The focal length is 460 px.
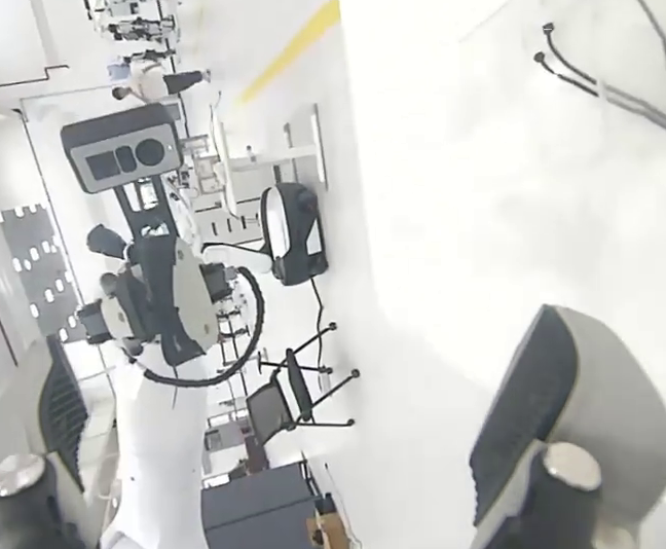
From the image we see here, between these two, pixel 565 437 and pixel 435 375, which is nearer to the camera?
pixel 565 437

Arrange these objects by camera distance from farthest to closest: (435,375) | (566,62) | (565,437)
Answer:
(435,375), (566,62), (565,437)

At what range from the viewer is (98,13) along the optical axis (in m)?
5.684

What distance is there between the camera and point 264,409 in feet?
11.472

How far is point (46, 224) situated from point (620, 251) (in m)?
7.382

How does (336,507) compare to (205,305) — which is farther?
(336,507)

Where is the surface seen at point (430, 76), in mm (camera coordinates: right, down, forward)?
(76, -160, 398)

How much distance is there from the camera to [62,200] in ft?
20.246

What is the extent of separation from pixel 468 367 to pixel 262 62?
367.5 centimetres

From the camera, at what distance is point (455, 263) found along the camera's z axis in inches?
16.31

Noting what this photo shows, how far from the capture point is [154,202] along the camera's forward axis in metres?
0.334

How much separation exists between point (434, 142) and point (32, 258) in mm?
7330

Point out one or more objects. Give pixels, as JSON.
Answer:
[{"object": "clear plastic sheet", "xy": [512, 34]}]

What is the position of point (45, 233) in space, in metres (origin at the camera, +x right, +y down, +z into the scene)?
(-4.186, -0.576, 6.222)

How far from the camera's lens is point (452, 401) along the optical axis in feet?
6.222

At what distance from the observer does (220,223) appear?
3.385m

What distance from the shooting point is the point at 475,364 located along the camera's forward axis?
415mm

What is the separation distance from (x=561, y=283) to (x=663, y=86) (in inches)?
4.61
